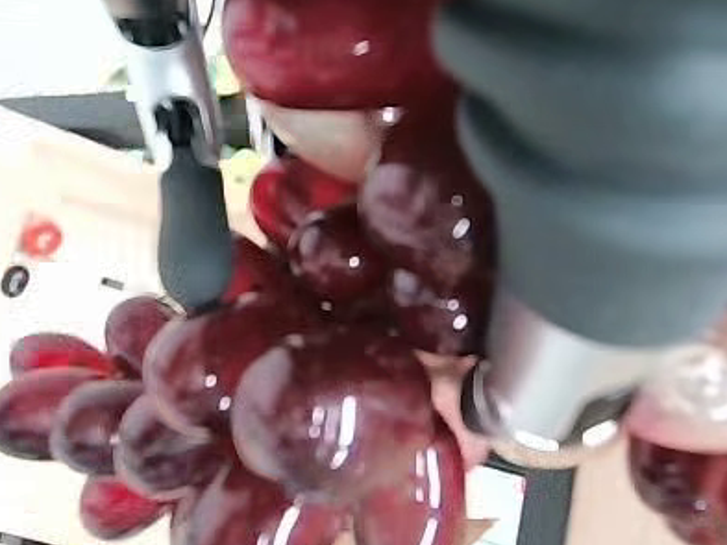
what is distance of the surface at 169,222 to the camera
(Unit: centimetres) 10.2cm
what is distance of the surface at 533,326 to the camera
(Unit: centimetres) 6.4cm
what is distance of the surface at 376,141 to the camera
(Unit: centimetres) 8.3cm
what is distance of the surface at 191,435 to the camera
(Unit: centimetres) 8.8cm
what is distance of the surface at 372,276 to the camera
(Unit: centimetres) 8.9cm
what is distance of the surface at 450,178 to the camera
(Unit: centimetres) 7.0cm
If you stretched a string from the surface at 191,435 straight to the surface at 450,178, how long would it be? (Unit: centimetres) 5.5cm
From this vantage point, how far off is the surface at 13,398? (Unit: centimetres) 11.7cm
